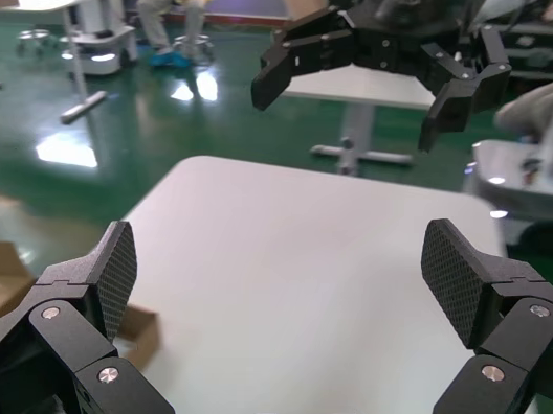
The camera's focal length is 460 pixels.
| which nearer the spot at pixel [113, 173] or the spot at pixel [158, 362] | spot at pixel [158, 362] |
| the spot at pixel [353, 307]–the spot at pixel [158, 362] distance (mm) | 253 |
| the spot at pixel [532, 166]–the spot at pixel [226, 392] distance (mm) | 1782 |
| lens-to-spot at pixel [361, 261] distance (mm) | 677 |
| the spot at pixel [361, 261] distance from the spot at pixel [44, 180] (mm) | 2039 |
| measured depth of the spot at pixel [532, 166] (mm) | 1870 |
